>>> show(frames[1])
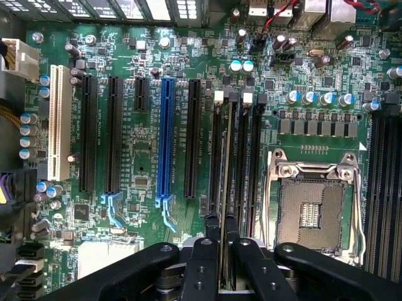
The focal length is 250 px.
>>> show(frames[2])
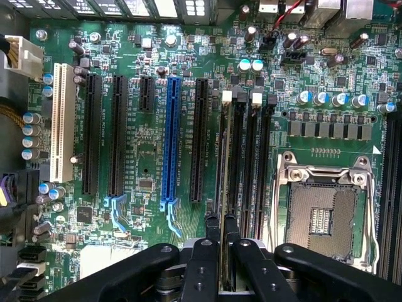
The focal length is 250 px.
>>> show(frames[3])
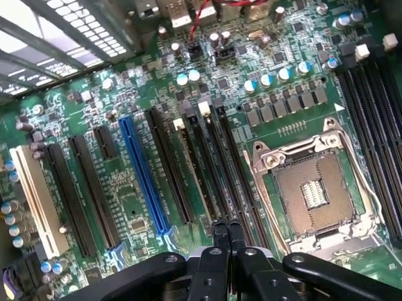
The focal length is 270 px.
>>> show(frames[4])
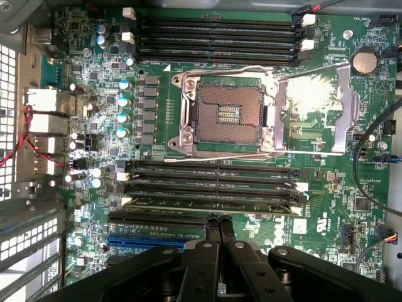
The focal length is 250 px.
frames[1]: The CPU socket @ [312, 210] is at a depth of 0.19 m.
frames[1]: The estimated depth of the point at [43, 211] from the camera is 0.20 m.
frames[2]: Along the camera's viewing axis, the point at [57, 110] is 0.17 m out.
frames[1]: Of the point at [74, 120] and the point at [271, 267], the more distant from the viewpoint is the point at [74, 120].
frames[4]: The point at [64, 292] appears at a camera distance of 0.07 m.
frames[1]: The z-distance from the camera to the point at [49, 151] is 0.18 m.
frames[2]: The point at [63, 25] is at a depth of 0.19 m.
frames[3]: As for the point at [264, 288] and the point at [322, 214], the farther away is the point at [322, 214].
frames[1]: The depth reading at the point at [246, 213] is 0.19 m.
